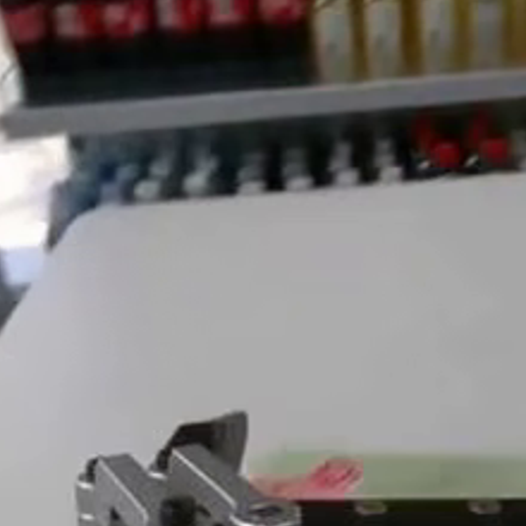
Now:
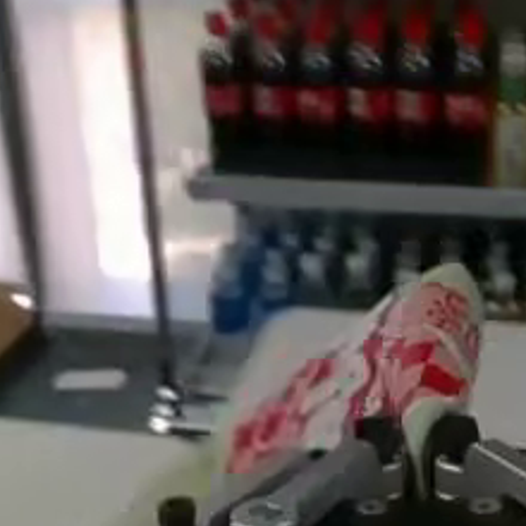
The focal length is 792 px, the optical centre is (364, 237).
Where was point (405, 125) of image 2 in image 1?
[220, 29]
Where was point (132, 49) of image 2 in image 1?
out of view
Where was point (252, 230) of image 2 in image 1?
[85, 166]
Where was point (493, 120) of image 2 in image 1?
[311, 14]
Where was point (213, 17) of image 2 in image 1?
out of view
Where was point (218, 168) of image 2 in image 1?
[32, 101]
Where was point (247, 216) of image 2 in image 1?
[79, 153]
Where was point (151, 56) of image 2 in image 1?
out of view
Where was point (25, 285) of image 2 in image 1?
out of view
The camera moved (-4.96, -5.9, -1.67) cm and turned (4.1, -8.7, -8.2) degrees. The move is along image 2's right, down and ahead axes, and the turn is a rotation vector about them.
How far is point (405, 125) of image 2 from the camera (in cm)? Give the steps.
Same point in image 1: (220, 29)
Lens distortion: small
Corrected for the turn = (220, 29) rotated by (-4.1, 8.7, 8.2) degrees = (369, 81)
Disparity in y = 81 - 125 = -44 px
Pixels from centre = 81 - 237 = -156 px
Depth = (focal length * move down - pixels from centre * move ahead) / disparity = (792 * (-5.9) - (-156) * (-1.67)) / (-44) = (-4672.8 - 260.52) / (-44) = -4933.32 / (-44) = 112.1 cm
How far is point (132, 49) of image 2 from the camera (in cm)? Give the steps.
Same point in image 1: out of view, so can't triangulate
Depth ~ 104.8 cm
